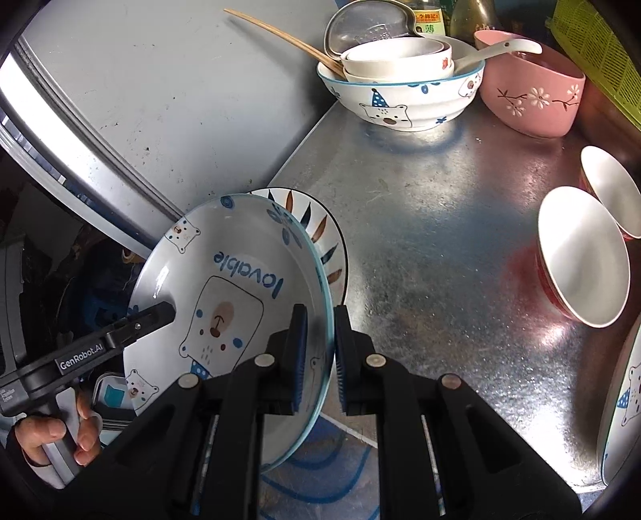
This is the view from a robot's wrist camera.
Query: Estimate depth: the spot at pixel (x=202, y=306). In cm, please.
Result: 16.5 centimetres
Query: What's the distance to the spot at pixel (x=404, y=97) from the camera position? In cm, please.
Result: 17.4 centimetres
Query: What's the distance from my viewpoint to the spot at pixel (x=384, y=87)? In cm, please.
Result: 17.0 centimetres
